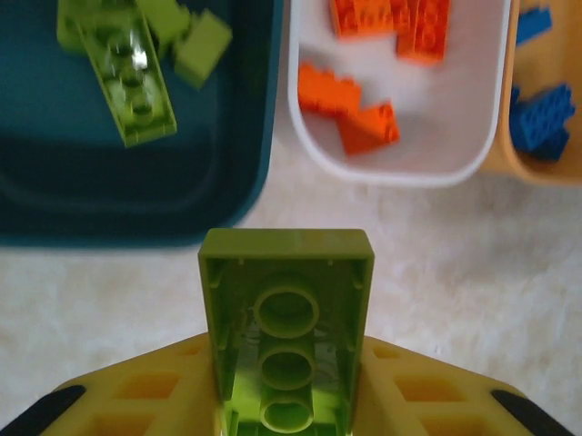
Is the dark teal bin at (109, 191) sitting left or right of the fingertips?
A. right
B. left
B. left
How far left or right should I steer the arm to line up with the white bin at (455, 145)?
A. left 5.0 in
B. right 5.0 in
B. right 5.0 in
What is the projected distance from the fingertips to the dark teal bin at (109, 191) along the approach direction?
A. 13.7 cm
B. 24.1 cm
A. 13.7 cm
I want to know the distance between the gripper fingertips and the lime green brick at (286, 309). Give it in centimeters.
2.4 cm.
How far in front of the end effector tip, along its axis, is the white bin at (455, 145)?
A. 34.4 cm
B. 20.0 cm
B. 20.0 cm
